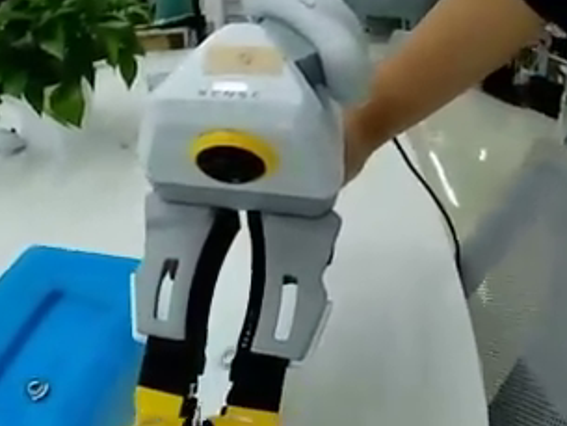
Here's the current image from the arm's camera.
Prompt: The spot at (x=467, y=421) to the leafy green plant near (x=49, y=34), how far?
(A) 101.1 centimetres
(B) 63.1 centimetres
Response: (B)

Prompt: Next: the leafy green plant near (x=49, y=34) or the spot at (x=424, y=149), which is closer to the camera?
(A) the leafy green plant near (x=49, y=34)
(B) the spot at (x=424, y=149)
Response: (A)

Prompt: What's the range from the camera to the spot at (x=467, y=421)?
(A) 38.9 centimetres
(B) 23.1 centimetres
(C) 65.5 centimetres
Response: (B)

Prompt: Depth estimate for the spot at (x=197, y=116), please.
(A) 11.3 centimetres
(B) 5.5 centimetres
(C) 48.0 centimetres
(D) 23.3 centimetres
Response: (A)

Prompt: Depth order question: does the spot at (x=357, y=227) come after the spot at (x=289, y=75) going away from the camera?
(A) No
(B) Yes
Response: (B)

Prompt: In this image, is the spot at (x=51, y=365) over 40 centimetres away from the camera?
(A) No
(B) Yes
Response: (A)

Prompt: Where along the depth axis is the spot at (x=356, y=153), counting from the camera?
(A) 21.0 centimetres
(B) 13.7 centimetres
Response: (A)

